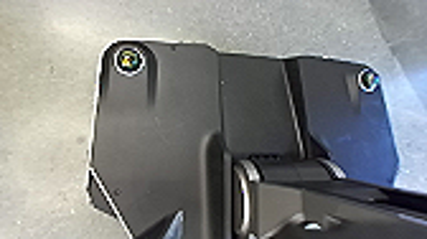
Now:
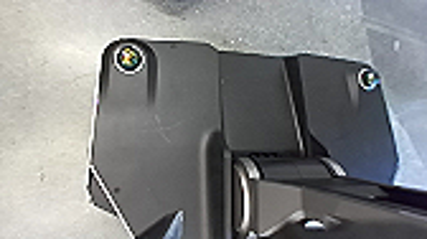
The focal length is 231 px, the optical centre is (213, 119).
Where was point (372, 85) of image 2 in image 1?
[372, 86]
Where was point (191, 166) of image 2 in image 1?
[191, 168]
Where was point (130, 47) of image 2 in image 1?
[130, 49]
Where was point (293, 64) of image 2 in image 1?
[293, 67]
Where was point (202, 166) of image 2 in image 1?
[201, 168]
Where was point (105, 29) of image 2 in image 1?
[106, 31]
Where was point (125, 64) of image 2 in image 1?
[125, 67]
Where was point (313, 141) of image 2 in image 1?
[314, 143]
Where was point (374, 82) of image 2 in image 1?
[374, 83]
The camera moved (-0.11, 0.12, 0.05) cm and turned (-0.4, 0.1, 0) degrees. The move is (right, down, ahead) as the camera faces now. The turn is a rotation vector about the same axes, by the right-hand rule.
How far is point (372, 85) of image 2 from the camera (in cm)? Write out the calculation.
Match in image 1: (372, 86)
Lens distortion: small
With the camera's turn undone = (372, 86) rotated by (0.4, -0.1, 0) degrees = (372, 84)
Parallax in y = 84 - 85 = -1 px, too small to triangulate
Depth by eye: about 55.3 cm
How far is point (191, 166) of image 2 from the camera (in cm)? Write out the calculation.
Match in image 1: (191, 168)
Lens distortion: small
With the camera's turn undone = (191, 168) rotated by (0.4, -0.1, 0) degrees = (191, 166)
Parallax in x = 191 - 191 = 0 px, too small to triangulate
Depth by eye: about 40.7 cm
